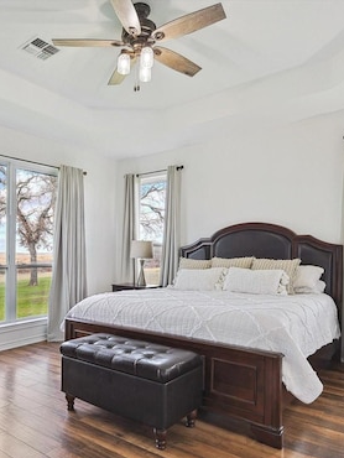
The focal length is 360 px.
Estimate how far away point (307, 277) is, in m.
3.908
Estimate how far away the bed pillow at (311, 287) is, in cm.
387.1
